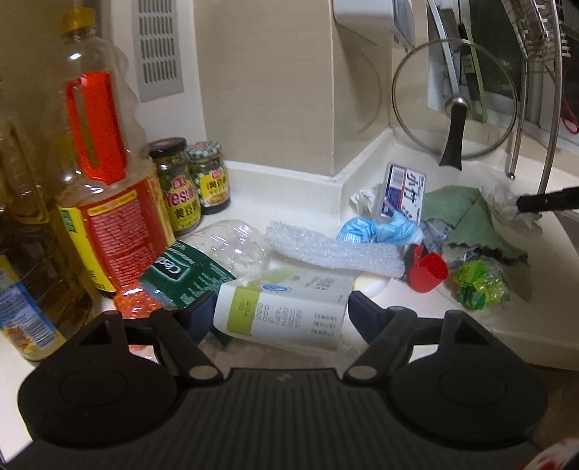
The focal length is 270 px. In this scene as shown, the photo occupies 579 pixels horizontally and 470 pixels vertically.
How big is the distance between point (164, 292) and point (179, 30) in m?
0.381

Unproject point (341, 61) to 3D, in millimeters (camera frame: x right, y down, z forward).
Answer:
(67, -219, 290)

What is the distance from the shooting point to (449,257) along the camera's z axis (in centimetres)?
26.6

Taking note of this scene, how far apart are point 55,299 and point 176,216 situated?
7.69 inches

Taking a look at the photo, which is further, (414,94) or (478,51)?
(414,94)

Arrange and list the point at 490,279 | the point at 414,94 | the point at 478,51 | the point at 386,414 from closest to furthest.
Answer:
the point at 386,414, the point at 490,279, the point at 478,51, the point at 414,94

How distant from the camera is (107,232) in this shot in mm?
200

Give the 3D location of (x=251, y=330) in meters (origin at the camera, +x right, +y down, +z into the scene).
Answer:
(-0.019, 0.048, 0.131)

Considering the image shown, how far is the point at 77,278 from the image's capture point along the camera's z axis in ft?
0.675

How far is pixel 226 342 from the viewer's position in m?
0.203

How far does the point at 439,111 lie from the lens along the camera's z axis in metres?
0.614

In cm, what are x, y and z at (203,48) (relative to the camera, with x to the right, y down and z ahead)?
(-13.3, -29.1, 33.9)

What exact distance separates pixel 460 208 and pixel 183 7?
49.4cm

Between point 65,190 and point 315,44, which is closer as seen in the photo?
point 65,190

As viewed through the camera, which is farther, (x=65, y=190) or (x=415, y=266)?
(x=415, y=266)

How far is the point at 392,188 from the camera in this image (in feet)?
1.013

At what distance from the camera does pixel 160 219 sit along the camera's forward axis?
0.246m

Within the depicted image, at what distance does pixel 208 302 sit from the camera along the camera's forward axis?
12.8 cm

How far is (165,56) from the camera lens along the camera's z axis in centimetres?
30.6

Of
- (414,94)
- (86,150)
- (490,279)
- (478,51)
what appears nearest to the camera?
(86,150)

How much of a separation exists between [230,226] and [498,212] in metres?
0.303

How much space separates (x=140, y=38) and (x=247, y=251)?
1.073ft

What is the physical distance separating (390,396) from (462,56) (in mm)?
817
